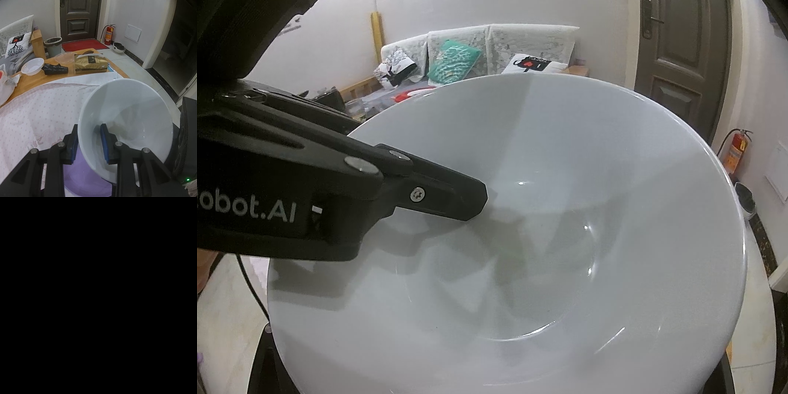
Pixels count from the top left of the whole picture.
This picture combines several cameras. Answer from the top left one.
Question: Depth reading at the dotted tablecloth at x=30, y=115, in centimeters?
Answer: 27.0

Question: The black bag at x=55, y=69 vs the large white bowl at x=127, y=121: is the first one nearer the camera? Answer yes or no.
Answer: No

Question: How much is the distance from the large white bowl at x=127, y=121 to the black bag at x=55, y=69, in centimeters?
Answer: 38.6

